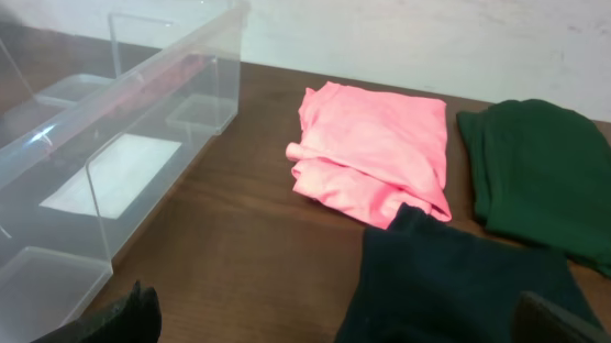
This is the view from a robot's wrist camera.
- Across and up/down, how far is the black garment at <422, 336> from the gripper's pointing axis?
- right 54 millimetres, then down 106 millimetres
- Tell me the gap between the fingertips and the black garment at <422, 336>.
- 150 millimetres
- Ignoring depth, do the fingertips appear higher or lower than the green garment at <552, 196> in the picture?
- lower
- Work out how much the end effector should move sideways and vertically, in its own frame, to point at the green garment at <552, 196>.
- right 206 millimetres, then down 77 millimetres
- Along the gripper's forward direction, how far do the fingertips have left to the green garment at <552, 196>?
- 235 millimetres
